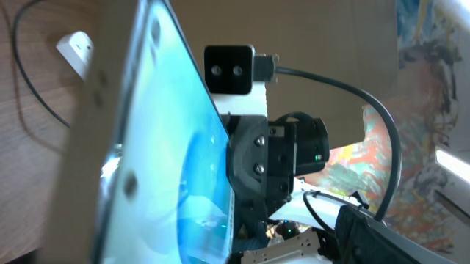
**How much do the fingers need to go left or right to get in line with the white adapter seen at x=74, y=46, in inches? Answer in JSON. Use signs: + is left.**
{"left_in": 9.8}

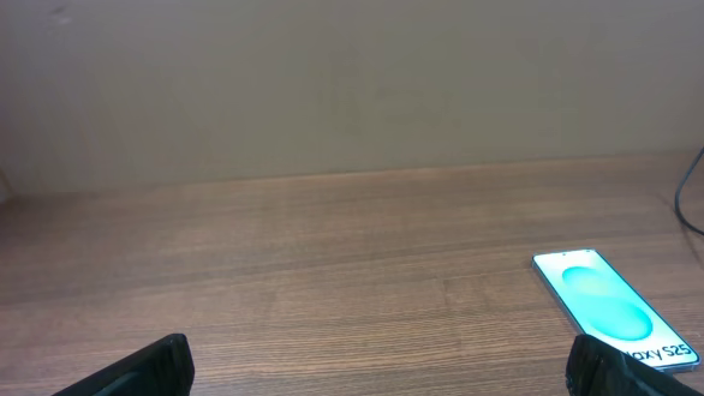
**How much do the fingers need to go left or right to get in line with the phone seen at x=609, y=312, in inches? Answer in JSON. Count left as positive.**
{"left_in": -7.4}

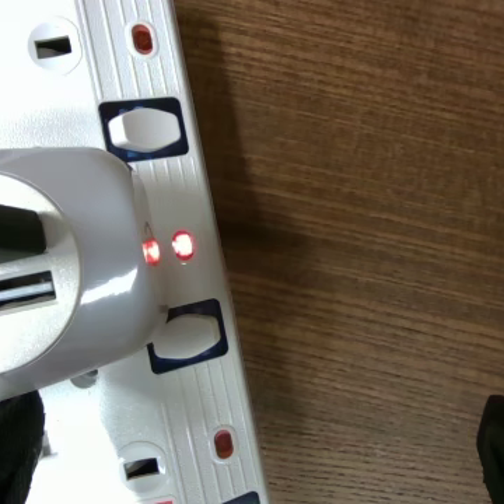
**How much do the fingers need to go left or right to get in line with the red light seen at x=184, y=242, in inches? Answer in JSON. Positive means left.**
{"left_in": 0.8}

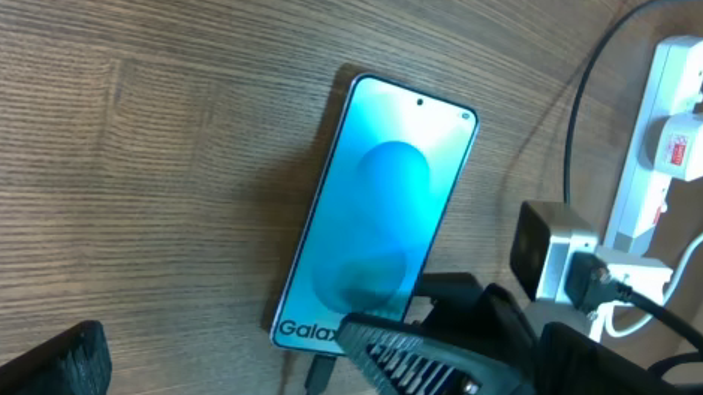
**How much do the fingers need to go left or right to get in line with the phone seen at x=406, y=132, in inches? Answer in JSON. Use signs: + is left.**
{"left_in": -1.5}

